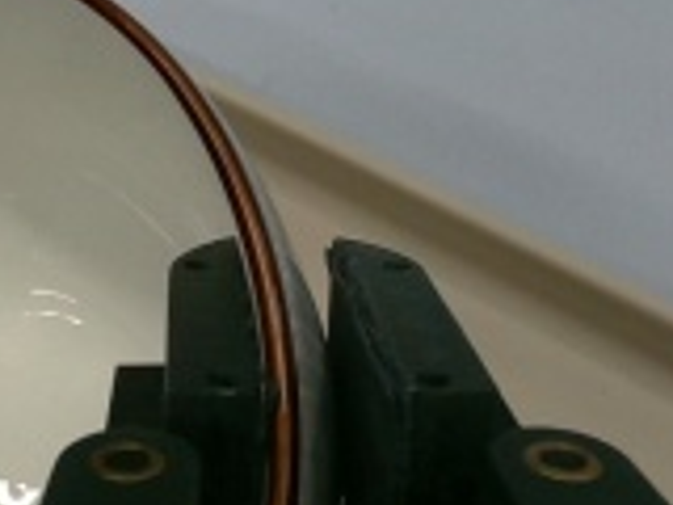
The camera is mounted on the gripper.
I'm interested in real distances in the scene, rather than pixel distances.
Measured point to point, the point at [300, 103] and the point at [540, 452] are 5in apart.
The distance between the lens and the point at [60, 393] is 5in.
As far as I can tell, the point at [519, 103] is 7in from the camera.
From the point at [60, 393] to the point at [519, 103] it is 4in.
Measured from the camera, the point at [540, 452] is 3in away.
